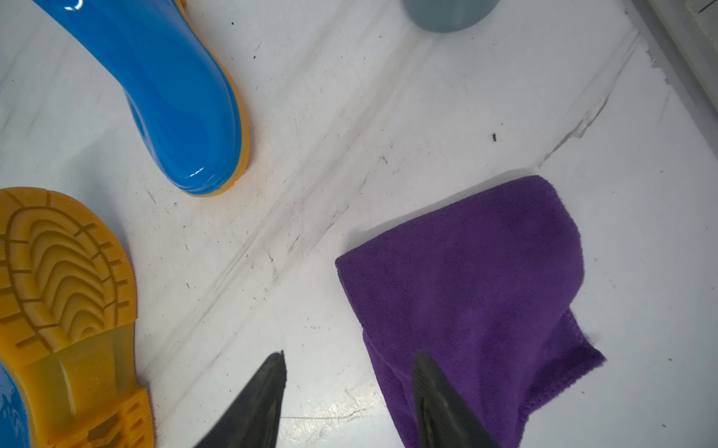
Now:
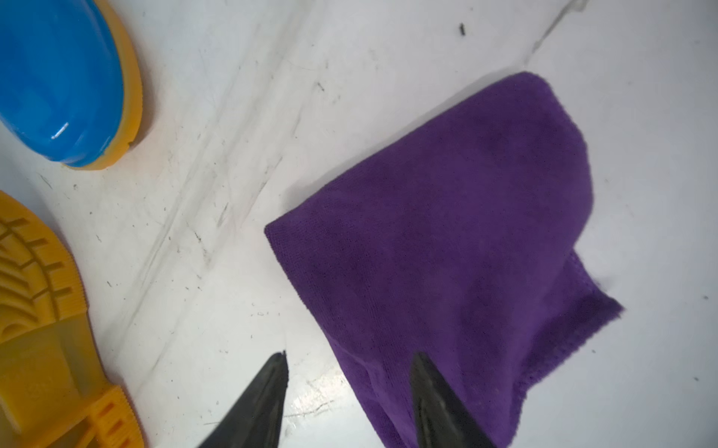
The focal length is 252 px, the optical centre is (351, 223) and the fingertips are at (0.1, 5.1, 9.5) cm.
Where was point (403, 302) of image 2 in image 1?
[437, 331]
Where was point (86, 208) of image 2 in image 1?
[181, 222]
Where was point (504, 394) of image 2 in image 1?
[512, 411]
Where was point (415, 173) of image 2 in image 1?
[453, 235]
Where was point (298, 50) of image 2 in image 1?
[371, 132]
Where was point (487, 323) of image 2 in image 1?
[503, 355]
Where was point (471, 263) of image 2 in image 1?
[493, 308]
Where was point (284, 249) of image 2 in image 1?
[351, 279]
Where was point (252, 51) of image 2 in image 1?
[335, 127]
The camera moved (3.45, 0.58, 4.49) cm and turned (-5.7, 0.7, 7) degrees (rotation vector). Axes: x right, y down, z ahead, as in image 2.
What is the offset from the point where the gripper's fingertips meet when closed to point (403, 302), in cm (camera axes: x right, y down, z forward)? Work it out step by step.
Match in image 1: (437, 331)
Lens distortion: small
Corrected for the turn = (437, 331) rotated by (5.7, -0.7, -7) degrees = (441, 292)
Shift in x = 441 - 403 = 38 px
Pixels from centre = 441 - 351 = 90 px
Depth = (focal length · move right - pixels from centre · move ahead) / shift = (252 · 3.45 - 90 · 4.49) / 38 = (869.4 - 404.1) / 38 = 465.3 / 38 = 12.2 cm
Right of the camera ≈ 2.5 cm
Down from the camera ≈ 3.6 cm
Offset = (right, down, depth) - fingertips = (2.5, 3.6, 12.2) - (0.1, 5.1, 9.5) = (2.4, -1.5, 2.7) cm
Would the fingertips close on that exact spot? no
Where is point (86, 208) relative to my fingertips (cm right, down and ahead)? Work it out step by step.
Match in image 1: (181, 222)
Lens distortion: small
Corrected for the turn = (181, 222) rotated by (5.7, -0.7, -7) degrees = (176, 218)
Shift in x = 176 - 86 = 90 px
Pixels from centre = 176 - 351 = -175 px
Depth = (focal length · move right - pixels from centre · move ahead) / shift = (252 · 3.45 - (-175) · 4.49) / 90 = (869.4 - (-785.75)) / 90 = 1655.15 / 90 = 18.4 cm
Right of the camera = (x - centre x) · depth / focal length = (86 - 351) · 18.4 / 252 = -19.3 cm
Down from the camera = (y - centre y) · depth / focal length = (208 - 223) · 18.4 / 252 = -1.1 cm
Offset = (right, down, depth) - fingertips = (-19.3, -1.1, 18.4) - (0.1, 5.1, 9.5) = (-19.4, -6.2, 8.9) cm
Would the fingertips close on that exact spot? no
